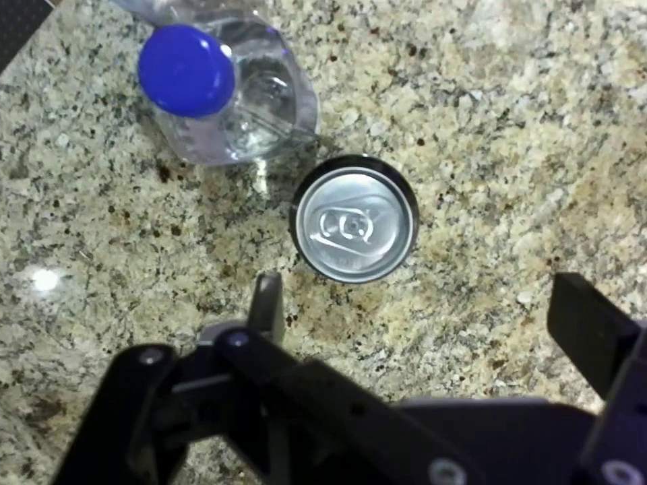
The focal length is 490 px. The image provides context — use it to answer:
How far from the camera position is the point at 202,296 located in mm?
370

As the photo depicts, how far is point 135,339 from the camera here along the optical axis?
380 mm

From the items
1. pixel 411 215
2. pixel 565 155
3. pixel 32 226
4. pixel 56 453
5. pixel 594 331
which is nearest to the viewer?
pixel 594 331

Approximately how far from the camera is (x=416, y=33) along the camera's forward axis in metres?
0.327

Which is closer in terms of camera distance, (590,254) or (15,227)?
(590,254)

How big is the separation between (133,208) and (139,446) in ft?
1.002

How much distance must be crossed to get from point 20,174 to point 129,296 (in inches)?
4.64

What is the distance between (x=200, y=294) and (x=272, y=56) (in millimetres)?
209

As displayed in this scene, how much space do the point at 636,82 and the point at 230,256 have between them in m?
0.299

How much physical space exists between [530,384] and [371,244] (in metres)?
0.213

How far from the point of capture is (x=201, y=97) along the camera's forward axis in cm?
16.8

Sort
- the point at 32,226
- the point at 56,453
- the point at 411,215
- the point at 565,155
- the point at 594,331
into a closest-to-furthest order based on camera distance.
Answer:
the point at 594,331
the point at 411,215
the point at 56,453
the point at 565,155
the point at 32,226

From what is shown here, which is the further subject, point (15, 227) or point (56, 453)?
point (15, 227)

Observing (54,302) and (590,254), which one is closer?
(590,254)

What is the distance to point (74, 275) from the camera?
374 mm

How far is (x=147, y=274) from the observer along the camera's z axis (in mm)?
370

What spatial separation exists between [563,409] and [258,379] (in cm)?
6.0

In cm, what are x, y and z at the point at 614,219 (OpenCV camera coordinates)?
(20.0, -1.6, 33.8)

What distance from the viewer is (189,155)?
0.225 m

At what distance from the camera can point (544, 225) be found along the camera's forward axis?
343 mm

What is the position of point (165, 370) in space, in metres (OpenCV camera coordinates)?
(-0.033, 0.026, 0.102)

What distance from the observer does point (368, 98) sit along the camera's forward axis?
33.6 centimetres

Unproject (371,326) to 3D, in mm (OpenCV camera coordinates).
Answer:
(36, 62, 365)
